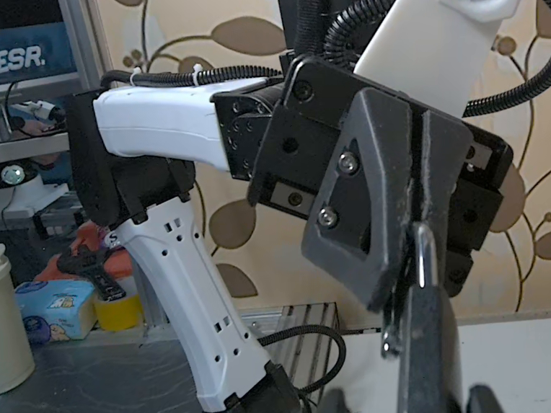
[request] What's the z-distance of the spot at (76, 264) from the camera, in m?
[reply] Somewhere near 1.043 m.
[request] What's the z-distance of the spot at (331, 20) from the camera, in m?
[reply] Somewhere near 0.254 m.
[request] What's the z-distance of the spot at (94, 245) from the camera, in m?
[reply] Somewhere near 1.105 m.
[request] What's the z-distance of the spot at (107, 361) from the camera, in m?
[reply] Somewhere near 0.885 m.
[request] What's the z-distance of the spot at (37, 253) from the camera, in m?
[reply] Somewhere near 1.439 m.
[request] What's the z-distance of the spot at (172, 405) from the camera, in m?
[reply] Somewhere near 0.768 m.
